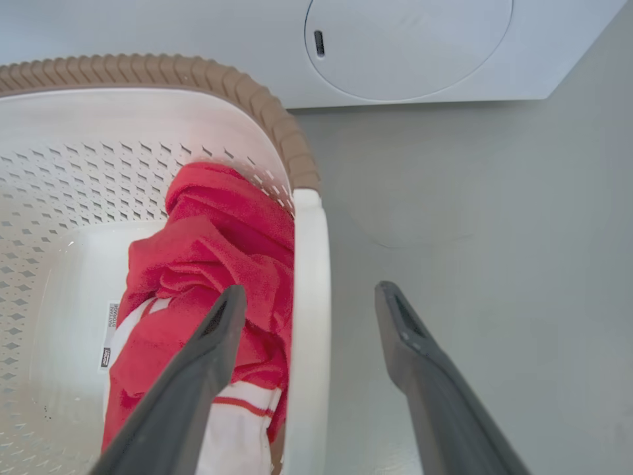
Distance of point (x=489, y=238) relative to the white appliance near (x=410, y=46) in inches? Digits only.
5.7

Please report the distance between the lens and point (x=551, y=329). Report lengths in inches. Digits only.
8.9

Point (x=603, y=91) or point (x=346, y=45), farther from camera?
point (x=603, y=91)

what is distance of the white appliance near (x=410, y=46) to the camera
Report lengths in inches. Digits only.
6.7

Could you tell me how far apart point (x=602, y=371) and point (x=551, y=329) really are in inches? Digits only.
1.6

